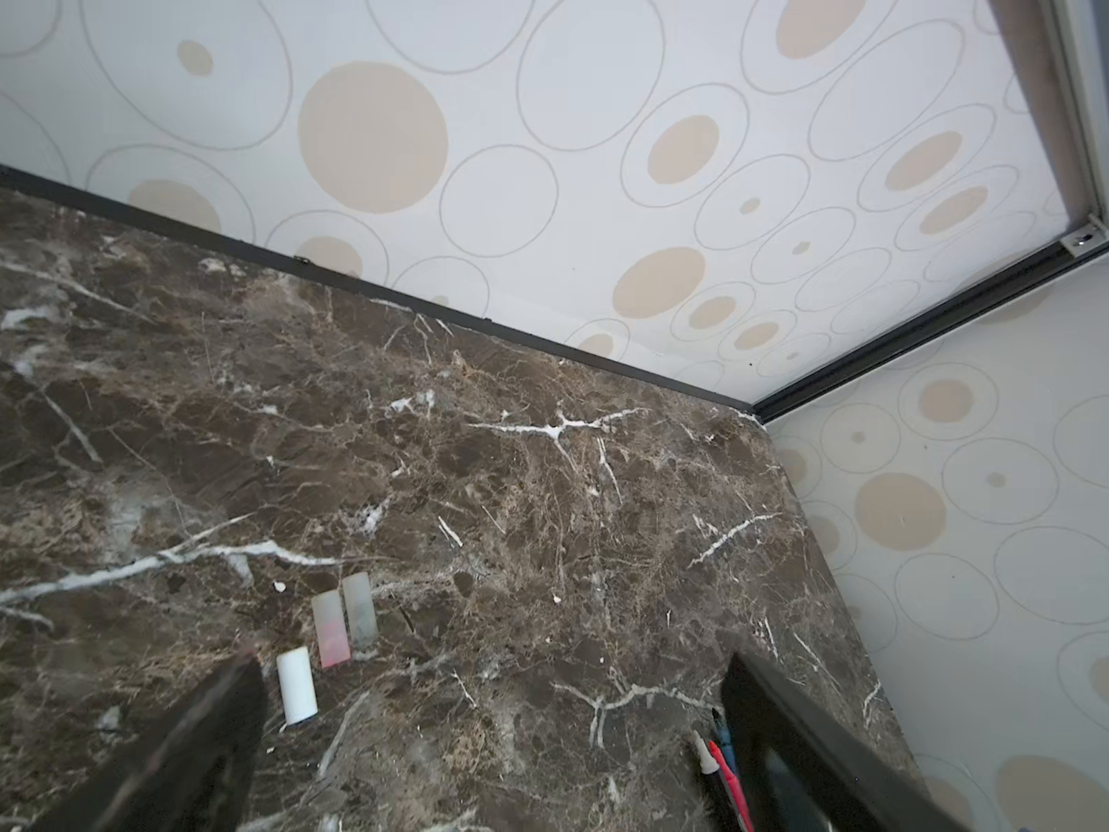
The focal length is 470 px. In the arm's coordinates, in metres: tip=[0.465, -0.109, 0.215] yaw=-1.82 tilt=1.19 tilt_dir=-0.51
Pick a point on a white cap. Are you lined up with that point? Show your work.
White cap: pixel (297, 684)
Going straight down, the gripper lands at: (271, 742)
Error right in the picture: about 0.004 m
Error up in the picture: about 0.023 m
Picture right, in the arm's axes = (cos(yaw), sin(yaw)) = (cos(-1.82), sin(-1.82)) = (-0.247, -0.969)
Picture up, in the arm's axes = (-sin(yaw), cos(yaw)) = (0.969, -0.247)
Move = error right * picture right + error up * picture up = 0.004 * (-0.247, -0.969) + 0.023 * (0.969, -0.247) = (0.021, -0.010) m
Target = tip + move = (0.465, -0.109) + (0.021, -0.010) = (0.486, -0.119) m
Distance to move = sqrt(0.021^2 + (-0.010)^2) = 0.023 m
Lined up (within 0.02 m)? 0.023 >= 0.02, so no
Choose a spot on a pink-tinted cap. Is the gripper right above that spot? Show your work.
Pink-tinted cap: pixel (331, 631)
Going straight down, the gripper lands at: (271, 742)
Error right in the picture: about 0.016 m
Error up in the picture: about 0.047 m
Picture right, in the arm's axes = (cos(yaw), sin(yaw)) = (cos(-1.82), sin(-1.82)) = (-0.247, -0.969)
Picture up, in the arm's axes = (-sin(yaw), cos(yaw)) = (0.969, -0.247)
Move = error right * picture right + error up * picture up = 0.016 * (-0.247, -0.969) + 0.047 * (0.969, -0.247) = (0.042, -0.027) m
Target = tip + move = (0.465, -0.109) + (0.042, -0.027) = (0.507, -0.136) m
Distance to move = sqrt(0.042^2 + (-0.027)^2) = 0.050 m
Lined up (within 0.02 m)? 0.050 >= 0.02, so no
